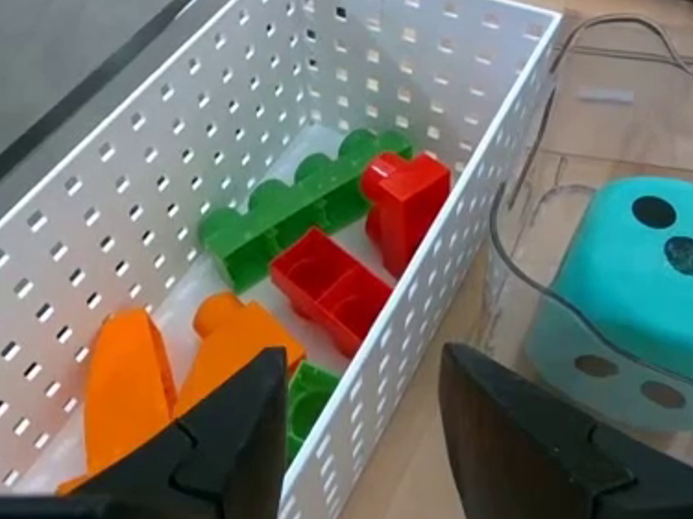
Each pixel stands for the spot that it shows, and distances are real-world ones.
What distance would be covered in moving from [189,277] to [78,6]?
199.7 cm

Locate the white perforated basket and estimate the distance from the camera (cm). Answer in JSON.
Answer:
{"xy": [52, 277], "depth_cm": 24.0}

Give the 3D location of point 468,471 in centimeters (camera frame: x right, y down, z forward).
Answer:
(1.8, 3.2, 9.1)

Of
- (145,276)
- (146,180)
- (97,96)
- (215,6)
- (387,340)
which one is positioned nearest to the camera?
(387,340)

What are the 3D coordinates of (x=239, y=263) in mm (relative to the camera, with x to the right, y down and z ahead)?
(-56, 2, 309)

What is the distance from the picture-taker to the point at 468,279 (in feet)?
1.08

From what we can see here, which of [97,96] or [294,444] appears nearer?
[294,444]

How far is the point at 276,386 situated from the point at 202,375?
0.19 m

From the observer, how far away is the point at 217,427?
0.07 metres

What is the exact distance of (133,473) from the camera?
2.37 inches

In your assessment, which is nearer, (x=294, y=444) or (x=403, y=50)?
(x=294, y=444)

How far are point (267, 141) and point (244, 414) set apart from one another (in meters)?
0.30

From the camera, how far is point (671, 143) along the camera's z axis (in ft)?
1.27

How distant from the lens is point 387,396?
24.8cm

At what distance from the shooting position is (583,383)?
26.9 centimetres

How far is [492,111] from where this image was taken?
318mm

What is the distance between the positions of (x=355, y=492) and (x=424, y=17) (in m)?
0.23

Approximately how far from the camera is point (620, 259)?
0.24m
